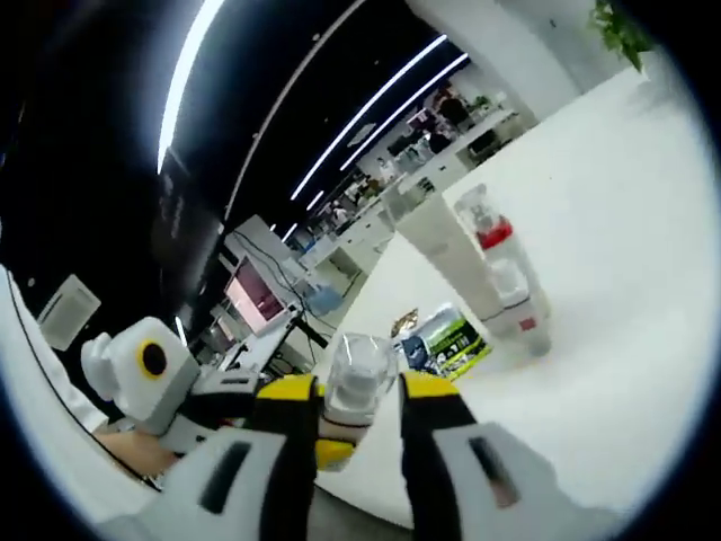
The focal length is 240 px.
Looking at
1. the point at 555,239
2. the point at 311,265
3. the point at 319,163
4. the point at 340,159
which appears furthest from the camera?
the point at 340,159

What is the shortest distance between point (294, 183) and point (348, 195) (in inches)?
51.15

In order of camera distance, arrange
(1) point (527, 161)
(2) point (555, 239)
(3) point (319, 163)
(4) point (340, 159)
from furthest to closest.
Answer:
(4) point (340, 159), (3) point (319, 163), (1) point (527, 161), (2) point (555, 239)

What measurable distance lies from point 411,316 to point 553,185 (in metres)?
0.42

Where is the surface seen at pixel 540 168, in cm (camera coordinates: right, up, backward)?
(46.6, 25.9, -43.2)

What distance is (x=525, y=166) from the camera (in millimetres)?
512

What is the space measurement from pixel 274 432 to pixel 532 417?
0.21 m

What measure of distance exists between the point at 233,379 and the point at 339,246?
3.17m

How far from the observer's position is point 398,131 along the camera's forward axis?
4859 mm

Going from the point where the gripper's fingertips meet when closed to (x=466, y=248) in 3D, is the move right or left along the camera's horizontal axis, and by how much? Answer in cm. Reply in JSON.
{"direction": "right", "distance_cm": 9.6}

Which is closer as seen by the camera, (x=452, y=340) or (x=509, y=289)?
(x=509, y=289)

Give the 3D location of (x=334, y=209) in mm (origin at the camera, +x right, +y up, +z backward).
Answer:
(-569, 1399, -5351)

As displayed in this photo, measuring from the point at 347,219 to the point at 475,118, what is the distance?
3.52 m

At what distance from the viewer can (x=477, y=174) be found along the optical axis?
82.9cm

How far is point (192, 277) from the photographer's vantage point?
71.8cm

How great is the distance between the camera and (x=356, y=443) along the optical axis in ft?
0.35

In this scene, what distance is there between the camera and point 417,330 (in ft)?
1.31

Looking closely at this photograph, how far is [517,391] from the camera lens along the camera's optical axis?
0.17 m

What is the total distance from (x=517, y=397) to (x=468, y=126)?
3.77 metres

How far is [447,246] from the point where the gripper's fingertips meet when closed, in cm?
14.5

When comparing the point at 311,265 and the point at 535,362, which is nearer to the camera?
the point at 535,362

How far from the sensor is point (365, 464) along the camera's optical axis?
22.9 cm

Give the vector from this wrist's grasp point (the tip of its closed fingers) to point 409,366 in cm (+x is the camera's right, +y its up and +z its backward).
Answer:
(6.7, -9.5, -21.0)

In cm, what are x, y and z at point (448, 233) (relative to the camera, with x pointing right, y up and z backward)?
(8.8, 3.4, -21.7)

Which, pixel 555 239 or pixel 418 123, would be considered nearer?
pixel 555 239

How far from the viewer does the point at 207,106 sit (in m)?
1.63

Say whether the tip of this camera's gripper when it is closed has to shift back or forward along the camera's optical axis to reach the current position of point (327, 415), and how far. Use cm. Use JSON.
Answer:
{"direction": "back", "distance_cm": 2.3}
